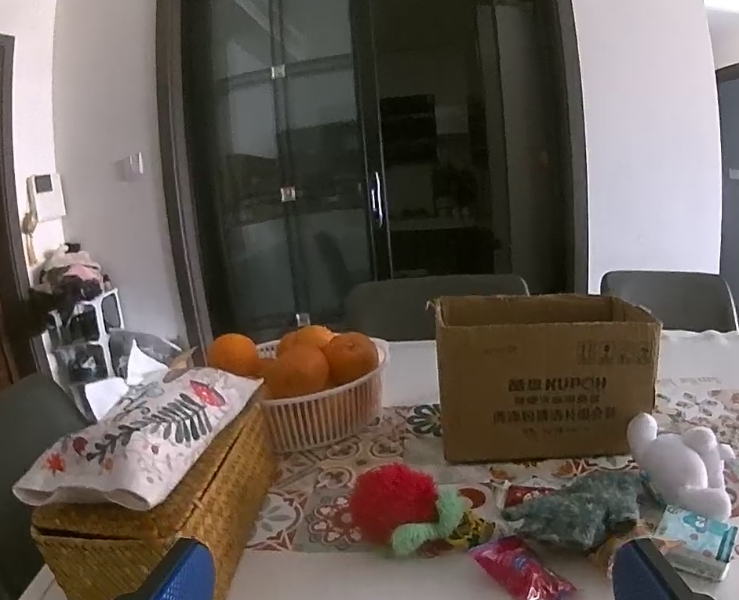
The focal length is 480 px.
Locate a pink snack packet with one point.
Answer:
(520, 571)

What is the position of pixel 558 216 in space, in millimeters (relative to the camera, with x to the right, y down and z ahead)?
(730, -354, 1797)

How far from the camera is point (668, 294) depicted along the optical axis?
3.083 ft

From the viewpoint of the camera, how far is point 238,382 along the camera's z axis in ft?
1.490

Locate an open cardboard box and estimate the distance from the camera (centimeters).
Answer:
[548, 379], 44.8 centimeters

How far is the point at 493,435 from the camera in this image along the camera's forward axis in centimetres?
46.9

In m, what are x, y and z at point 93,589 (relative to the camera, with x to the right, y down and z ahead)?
(-0.229, 0.212, 0.286)

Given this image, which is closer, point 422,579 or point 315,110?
point 422,579

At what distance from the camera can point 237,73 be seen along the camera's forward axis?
173.7 centimetres

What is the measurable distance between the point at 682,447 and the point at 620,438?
0.090m

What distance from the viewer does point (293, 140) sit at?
1.783 metres

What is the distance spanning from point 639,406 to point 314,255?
1546 mm

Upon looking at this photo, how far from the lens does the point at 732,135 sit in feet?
8.773

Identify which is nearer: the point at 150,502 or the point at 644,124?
the point at 150,502

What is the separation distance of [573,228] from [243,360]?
138.9cm

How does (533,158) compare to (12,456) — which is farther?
(533,158)

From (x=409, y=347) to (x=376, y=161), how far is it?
1058 millimetres

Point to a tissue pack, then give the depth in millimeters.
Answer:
[698, 539], 277 millimeters

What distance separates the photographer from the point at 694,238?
1.563 metres

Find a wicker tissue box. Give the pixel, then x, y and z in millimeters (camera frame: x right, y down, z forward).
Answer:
[159,522], at (-154, 149, 293)

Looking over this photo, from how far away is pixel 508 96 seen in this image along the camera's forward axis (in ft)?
5.816

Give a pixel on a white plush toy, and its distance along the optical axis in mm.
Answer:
(682, 456), 354 mm
